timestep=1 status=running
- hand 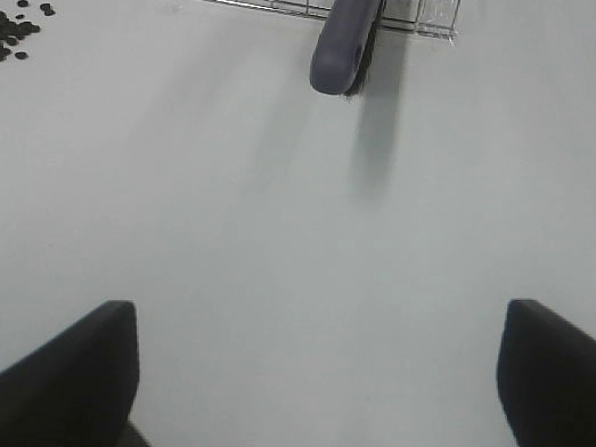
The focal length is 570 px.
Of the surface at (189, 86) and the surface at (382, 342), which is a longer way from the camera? Farther: the surface at (189, 86)
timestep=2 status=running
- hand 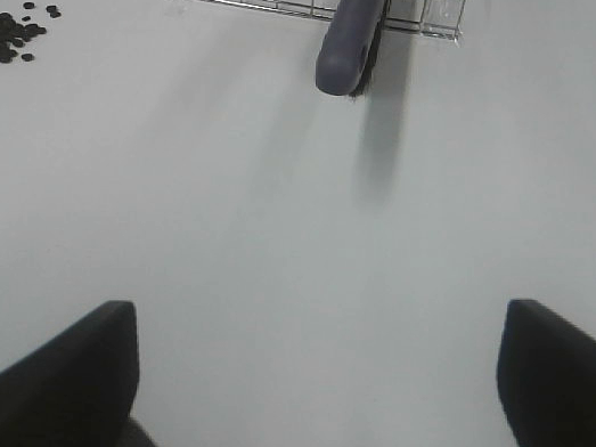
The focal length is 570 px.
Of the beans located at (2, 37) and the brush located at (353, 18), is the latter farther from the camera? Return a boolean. False
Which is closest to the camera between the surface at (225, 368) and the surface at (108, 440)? The surface at (108, 440), I think.
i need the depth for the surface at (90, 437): Close to 10.0 centimeters.
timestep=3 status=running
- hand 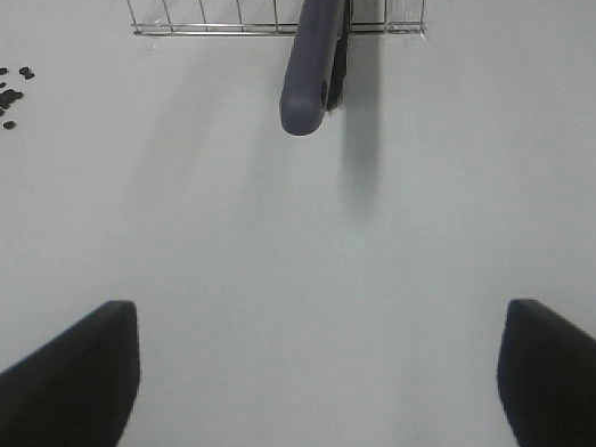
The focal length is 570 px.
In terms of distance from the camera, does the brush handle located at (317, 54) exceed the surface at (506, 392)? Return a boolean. True
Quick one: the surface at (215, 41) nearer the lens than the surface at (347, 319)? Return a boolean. False
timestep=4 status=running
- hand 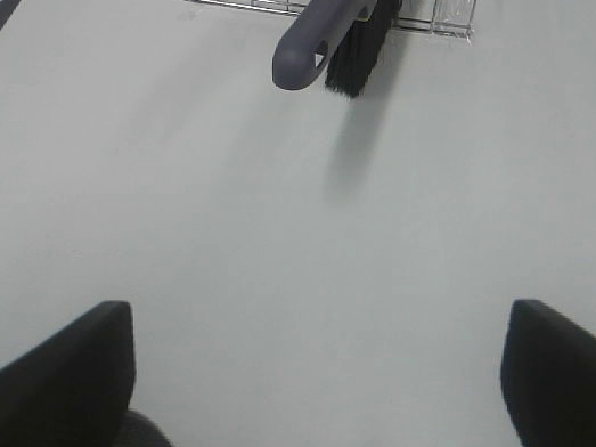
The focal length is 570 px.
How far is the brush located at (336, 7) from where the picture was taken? About 35.9 centimeters.
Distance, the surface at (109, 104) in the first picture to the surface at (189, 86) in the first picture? approx 6.8 centimeters
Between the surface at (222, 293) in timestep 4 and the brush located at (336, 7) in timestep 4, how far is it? About 20.0 centimeters, straight-line.
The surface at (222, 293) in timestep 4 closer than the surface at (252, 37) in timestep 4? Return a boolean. True
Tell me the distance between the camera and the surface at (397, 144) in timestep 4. About 46.4 centimeters.
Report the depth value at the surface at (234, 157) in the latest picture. Around 45.2 centimeters.
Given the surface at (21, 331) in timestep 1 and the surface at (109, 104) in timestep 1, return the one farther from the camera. Farther: the surface at (109, 104) in timestep 1
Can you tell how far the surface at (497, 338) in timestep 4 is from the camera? The camera is 36.5 centimeters from the surface at (497, 338) in timestep 4.
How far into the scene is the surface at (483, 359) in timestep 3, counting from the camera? Somewhere near 37.7 centimeters.
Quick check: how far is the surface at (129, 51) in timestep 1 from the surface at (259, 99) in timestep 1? Just about 13.2 centimeters.
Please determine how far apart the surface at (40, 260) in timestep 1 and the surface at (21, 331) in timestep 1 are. Close to 5.0 centimeters.
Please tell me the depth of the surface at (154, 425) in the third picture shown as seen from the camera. It's roughly 37.4 centimeters from the lens.
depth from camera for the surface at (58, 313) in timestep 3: It's about 42.2 centimeters away.
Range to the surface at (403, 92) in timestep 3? Around 51.5 centimeters.
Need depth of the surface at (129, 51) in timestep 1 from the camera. The surface at (129, 51) in timestep 1 sits about 51.9 centimeters away.
